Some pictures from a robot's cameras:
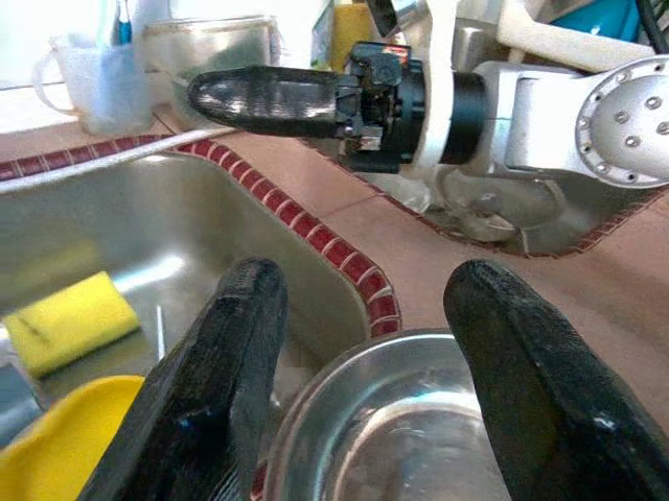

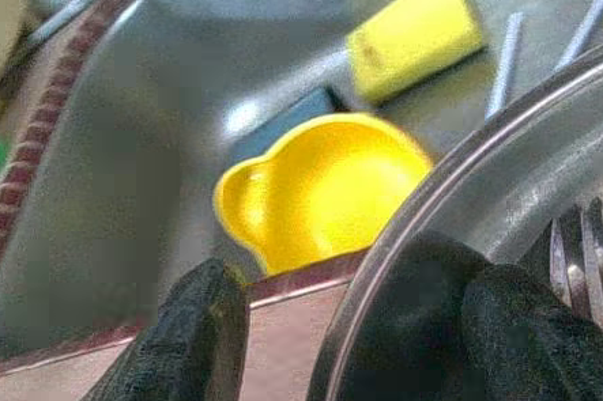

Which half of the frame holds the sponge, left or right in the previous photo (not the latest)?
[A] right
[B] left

B

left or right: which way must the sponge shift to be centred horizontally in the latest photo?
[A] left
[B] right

A

